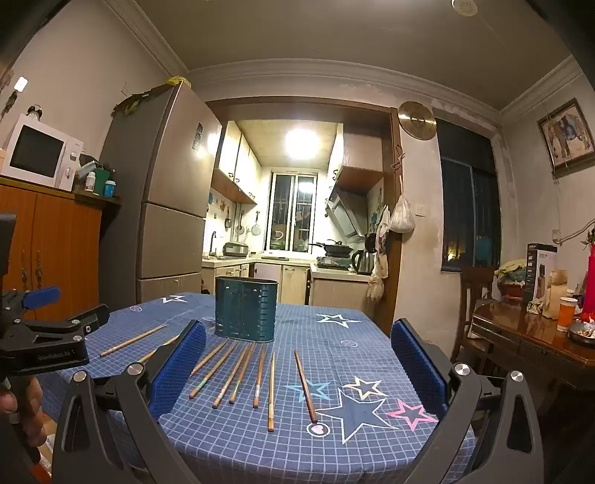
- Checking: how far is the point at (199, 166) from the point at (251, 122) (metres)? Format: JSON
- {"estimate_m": 1.36}
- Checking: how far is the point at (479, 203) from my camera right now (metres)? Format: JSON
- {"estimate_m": 1.51}
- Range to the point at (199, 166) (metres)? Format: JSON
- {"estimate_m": 1.22}
